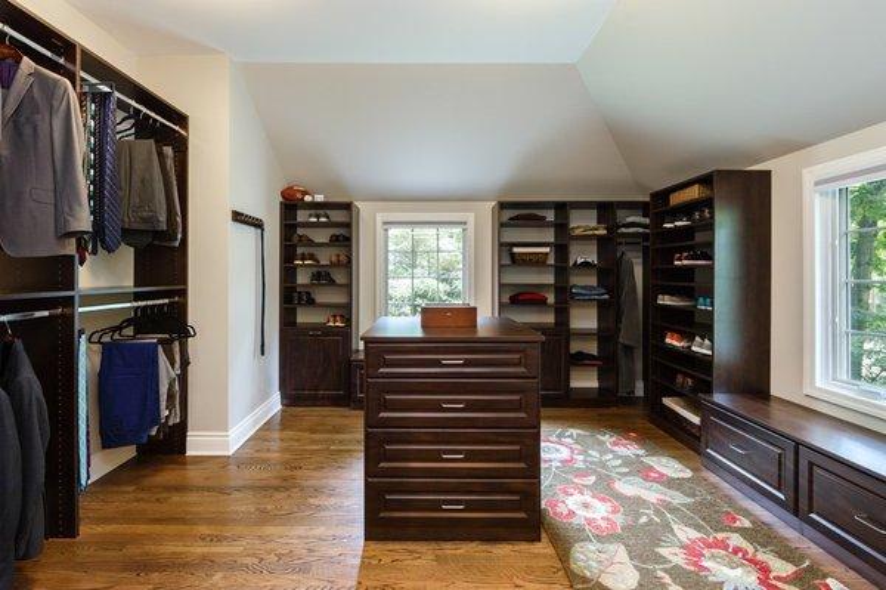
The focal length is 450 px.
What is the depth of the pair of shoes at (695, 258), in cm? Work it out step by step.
Opposite edges: (673, 258), (712, 258)
Actual span ≈ 30.1 cm
Apparent span = 712 - 673 = 39 px
Distance from the camera = focal length * actual span / apparent span = 450 * 30.1 / 39 = 347.3 cm
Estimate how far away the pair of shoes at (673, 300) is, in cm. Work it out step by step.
Opposite edges: (656, 298), (694, 303)
Actual span ≈ 31.9 cm
Apparent span = sqrt((694 - 656)^2 + (303 - 298)^2) = 38 px
Distance from the camera = focal length * actual span / apparent span = 450 * 31.9 / 38 = 377.8 cm
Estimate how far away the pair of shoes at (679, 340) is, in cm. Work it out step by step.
Opposite edges: (664, 335), (691, 344)
Actual span ≈ 22.8 cm
Apparent span = sqrt((691 - 664)^2 + (344 - 335)^2) = 28 px
Distance from the camera = focal length * actual span / apparent span = 450 * 22.8 / 28 = 366.4 cm
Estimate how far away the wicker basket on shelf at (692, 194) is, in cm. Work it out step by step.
Opposite edges: (668, 199), (711, 188)
Actual span ≈ 33.7 cm
Apparent span = sqrt((711 - 668)^2 + (199 - 188)^2) = 44 px
Distance from the camera = focal length * actual span / apparent span = 450 * 33.7 / 44 = 344.7 cm
